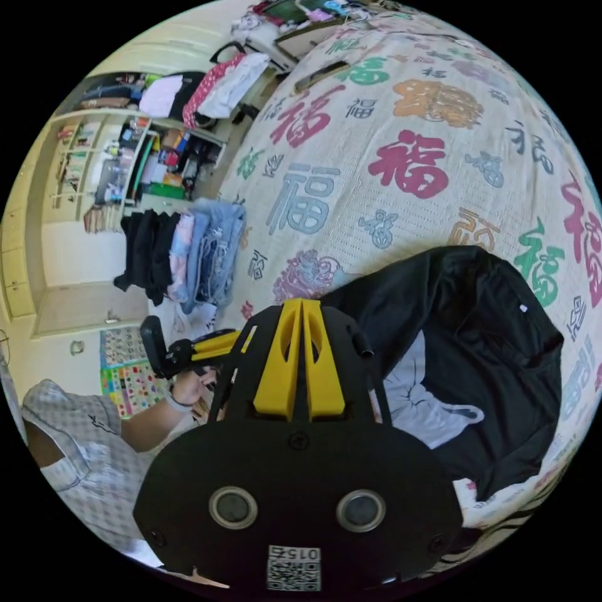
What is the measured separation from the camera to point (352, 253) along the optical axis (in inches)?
9.08

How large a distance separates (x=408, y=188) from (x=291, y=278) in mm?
224

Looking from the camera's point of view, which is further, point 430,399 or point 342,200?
point 342,200

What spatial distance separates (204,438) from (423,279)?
0.715ft

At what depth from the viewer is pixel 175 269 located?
313mm

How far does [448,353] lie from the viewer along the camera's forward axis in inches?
6.17

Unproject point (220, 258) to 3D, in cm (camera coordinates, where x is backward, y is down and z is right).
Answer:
(-36.5, -10.7, -18.6)

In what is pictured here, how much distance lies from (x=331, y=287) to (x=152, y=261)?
0.365 m

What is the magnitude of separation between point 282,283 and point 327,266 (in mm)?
92

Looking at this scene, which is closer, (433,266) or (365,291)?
(433,266)

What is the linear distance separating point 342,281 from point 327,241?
66mm

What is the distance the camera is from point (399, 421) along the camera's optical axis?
0.193 metres

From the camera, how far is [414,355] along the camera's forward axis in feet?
0.615

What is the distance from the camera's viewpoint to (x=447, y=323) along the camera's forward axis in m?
0.157

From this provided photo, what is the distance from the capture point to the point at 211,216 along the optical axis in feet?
1.083

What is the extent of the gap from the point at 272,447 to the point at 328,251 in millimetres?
247

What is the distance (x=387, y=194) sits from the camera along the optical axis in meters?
0.190

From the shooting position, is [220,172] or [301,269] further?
[220,172]

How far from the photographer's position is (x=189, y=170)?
152.4 centimetres

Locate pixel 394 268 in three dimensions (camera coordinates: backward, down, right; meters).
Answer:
(-0.184, -0.043, 0.106)

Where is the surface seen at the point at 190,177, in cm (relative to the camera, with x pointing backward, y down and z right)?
(-158.0, -160.3, -140.0)

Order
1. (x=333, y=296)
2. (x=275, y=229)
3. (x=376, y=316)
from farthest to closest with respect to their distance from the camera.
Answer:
(x=275, y=229), (x=333, y=296), (x=376, y=316)

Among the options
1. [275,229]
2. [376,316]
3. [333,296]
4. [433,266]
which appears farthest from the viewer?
[275,229]
